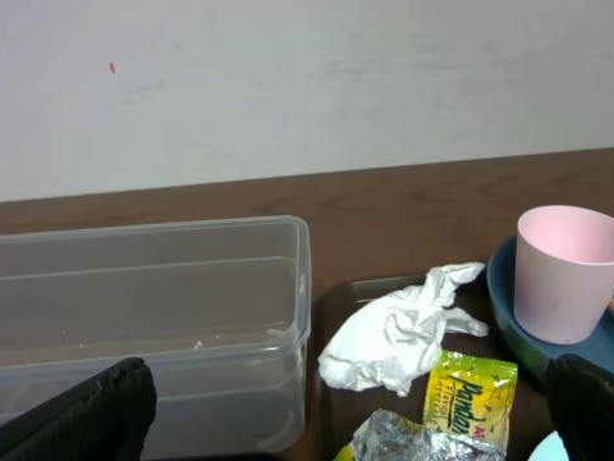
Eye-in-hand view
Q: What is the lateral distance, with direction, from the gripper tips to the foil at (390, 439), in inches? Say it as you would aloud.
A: one inch right
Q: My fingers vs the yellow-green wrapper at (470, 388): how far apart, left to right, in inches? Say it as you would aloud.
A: three inches right
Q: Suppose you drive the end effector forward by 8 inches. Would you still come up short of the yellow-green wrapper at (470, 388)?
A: no
